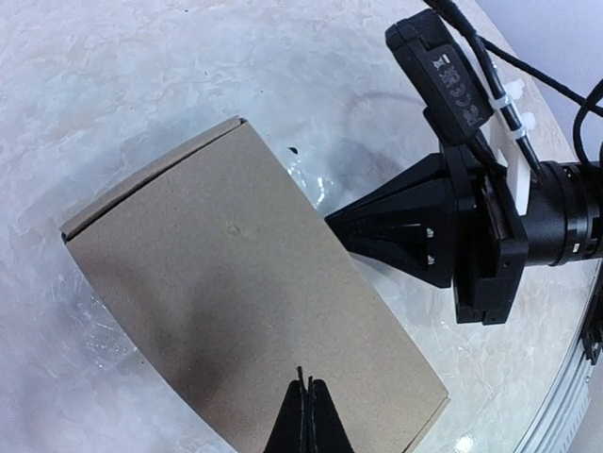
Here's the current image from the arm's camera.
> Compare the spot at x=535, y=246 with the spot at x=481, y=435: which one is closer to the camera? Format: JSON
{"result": "spot at x=535, y=246"}
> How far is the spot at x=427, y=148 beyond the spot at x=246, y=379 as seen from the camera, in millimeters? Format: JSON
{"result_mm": 143}
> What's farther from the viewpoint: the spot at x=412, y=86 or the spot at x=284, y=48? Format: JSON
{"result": "spot at x=412, y=86"}
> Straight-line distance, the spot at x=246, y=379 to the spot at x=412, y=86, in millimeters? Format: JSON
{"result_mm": 271}
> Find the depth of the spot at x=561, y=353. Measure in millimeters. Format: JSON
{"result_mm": 287}
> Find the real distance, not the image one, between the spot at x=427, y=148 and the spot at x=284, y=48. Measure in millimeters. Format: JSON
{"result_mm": 141}
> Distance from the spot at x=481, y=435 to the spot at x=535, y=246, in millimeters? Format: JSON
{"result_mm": 187}
